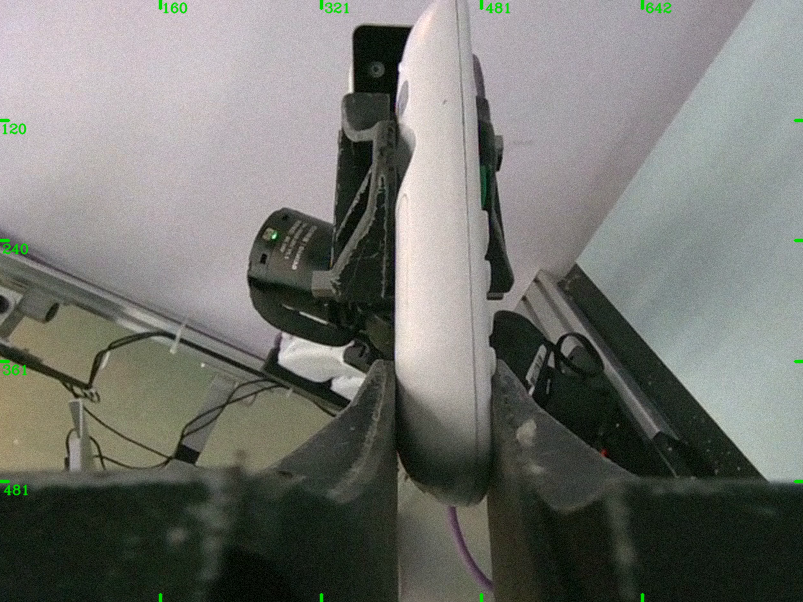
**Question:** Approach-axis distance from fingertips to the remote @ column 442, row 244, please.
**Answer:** 10 mm

